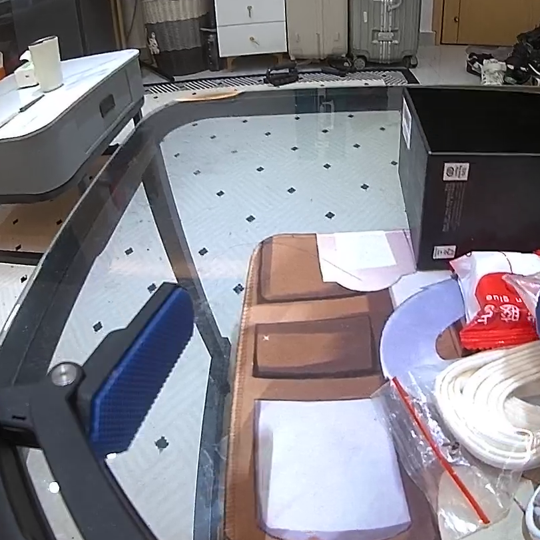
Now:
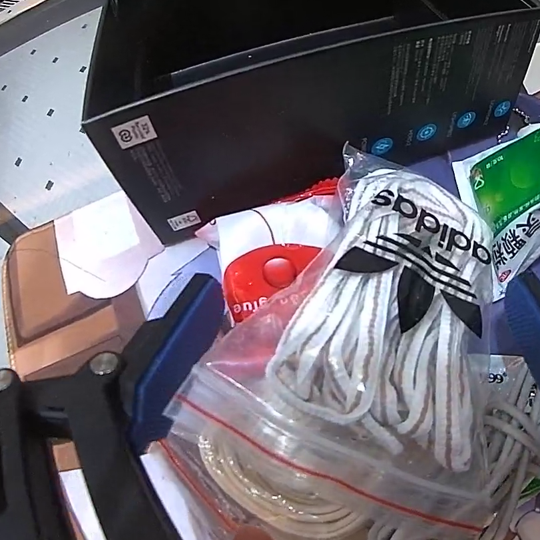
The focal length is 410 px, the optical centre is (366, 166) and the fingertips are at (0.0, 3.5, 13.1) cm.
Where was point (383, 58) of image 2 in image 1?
out of view
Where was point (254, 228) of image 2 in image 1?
[499, 261]
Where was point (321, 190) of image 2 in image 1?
[539, 253]
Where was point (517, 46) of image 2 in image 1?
out of view
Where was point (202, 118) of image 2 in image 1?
[491, 179]
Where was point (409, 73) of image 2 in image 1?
out of view
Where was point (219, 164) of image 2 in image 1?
[487, 215]
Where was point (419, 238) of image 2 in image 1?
out of view
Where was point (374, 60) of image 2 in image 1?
out of view
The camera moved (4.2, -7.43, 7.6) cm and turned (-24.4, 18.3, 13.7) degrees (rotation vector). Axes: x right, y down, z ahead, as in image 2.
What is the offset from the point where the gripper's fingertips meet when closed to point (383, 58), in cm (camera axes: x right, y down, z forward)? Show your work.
Same point in image 1: out of view, so can't triangulate
Depth ≈ 14.0 cm
Right of the camera = (x - centre x) * depth / focal length = (383 - 366) * 14.0 / 410 = 0.6 cm
Down from the camera = (y - centre y) * depth / focal length = (58 - 166) * 14.0 / 410 = -3.7 cm
Offset = (right, down, depth) - fingertips = (0.6, -3.7, 14.0) - (0.0, 3.5, 13.1) = (0.6, -7.2, 0.9) cm
If I closed now, would that point be between the fingertips? no
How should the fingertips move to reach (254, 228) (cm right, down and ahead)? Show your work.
Same point in image 1: (499, 261)
Lens distortion: small
With the camera's turn undone = (499, 261) rotated by (24.4, -18.3, -13.7) degrees = (360, 66)
Shift in y = 66 - 228 = -162 px
Pixels from centre = 66 - 166 = -100 px
Depth = (focal length * move down - pixels from centre * move ahead) / shift = (410 * (-7.43) - (-100) * 7.6) / (-162) = (-3046.3 - (-760)) / (-162) = -2286.3 / (-162) = 14.1 cm
Right of the camera ≈ -4.0 cm
Down from the camera ≈ 2.2 cm
Offset = (right, down, depth) - fingertips = (-4.0, 2.2, 14.1) - (0.0, 3.5, 13.1) = (-4.0, -1.3, 1.0) cm
If I closed now, would that point be between the fingertips? maybe
